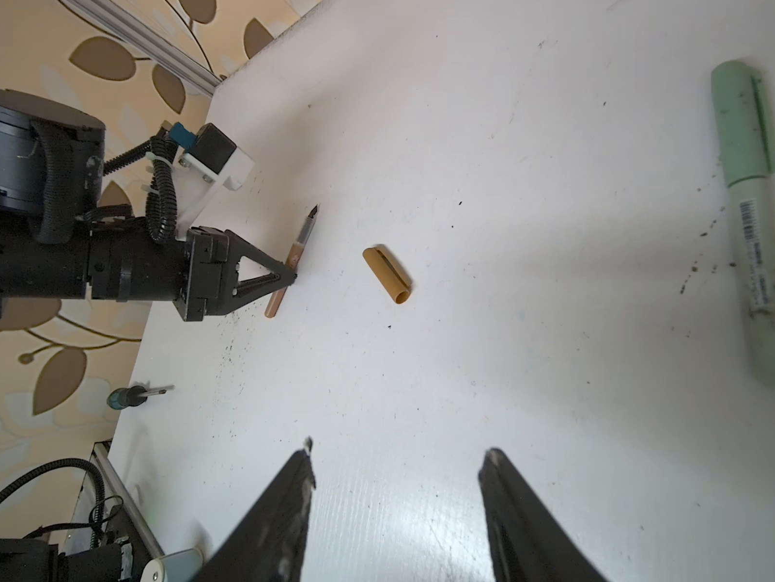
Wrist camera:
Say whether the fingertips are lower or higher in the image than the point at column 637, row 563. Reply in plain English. The fingertips are higher in the image.
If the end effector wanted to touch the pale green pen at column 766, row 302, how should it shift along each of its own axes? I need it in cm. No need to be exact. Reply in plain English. 15 cm to the right, 2 cm up and 5 cm forward in the hand's frame.
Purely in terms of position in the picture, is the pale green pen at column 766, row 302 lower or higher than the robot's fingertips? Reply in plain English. In the picture, the pale green pen at column 766, row 302 appears higher than the robot's fingertips.
